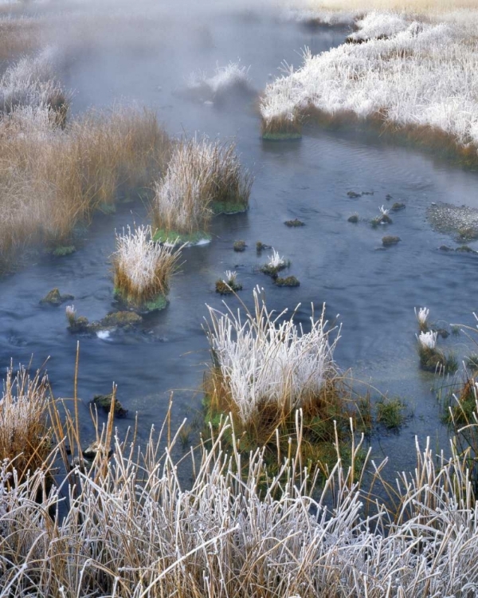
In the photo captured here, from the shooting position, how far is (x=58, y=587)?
3.03 m

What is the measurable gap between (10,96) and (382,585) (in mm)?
14468

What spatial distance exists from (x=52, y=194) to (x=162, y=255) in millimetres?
2450

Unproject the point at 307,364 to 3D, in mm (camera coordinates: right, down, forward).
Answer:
(525, 506, 5246)

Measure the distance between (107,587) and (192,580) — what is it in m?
0.96

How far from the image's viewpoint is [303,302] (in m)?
7.93

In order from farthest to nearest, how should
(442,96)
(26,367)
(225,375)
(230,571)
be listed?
1. (442,96)
2. (26,367)
3. (225,375)
4. (230,571)

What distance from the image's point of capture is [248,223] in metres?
10.6

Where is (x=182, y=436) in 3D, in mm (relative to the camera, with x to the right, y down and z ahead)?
(-438, 1056, 5230)

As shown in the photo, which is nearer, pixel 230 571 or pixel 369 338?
pixel 230 571

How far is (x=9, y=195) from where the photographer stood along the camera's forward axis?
9.27 metres

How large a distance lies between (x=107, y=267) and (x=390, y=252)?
385 cm

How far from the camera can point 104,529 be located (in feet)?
10.5

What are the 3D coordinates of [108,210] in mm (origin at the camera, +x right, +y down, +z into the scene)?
(-2040, -1391, 10664)

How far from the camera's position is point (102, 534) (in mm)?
3184

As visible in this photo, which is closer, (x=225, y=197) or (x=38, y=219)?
(x=38, y=219)

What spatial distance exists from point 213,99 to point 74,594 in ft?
59.4

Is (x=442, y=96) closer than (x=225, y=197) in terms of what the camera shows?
No

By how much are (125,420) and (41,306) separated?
8.65 feet

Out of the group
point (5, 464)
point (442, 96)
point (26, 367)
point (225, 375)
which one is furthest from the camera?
point (442, 96)

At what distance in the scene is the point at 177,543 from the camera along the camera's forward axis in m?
2.72

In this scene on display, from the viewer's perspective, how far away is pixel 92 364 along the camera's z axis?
6.62 metres

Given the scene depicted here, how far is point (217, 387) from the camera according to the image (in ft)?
18.5
